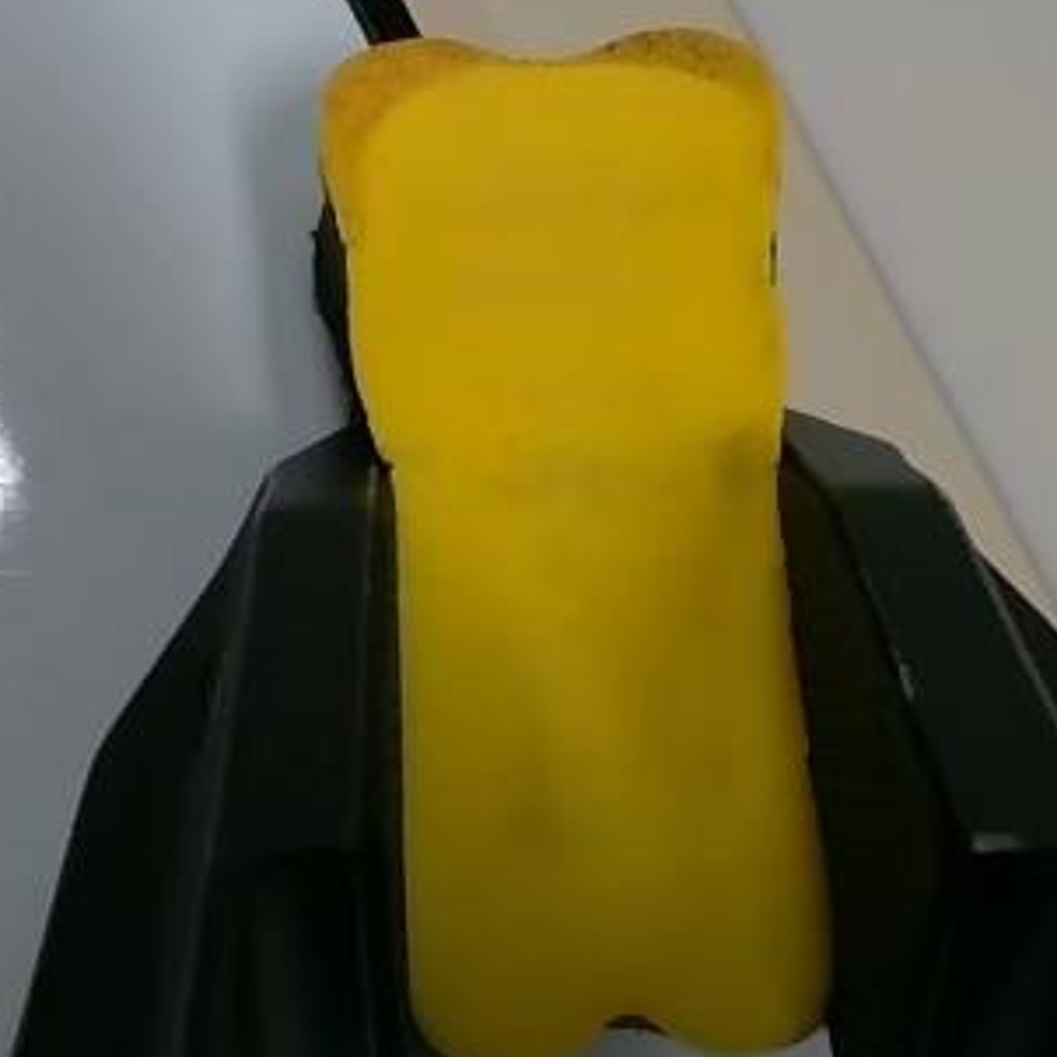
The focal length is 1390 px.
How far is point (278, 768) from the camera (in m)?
0.064
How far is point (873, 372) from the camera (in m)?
0.139
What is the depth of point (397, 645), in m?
0.077
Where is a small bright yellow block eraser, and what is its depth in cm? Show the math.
Location: (558, 222)
Endpoints: (545, 66), (605, 1023)
Apparent size = sqrt((605 - 545)**2 + (1023 - 66)**2) = 959 px
Real size ~ 5.9 cm
Distance = focal length * real size / apparent size = 1390 * 5.9 / 959 = 8.6 cm
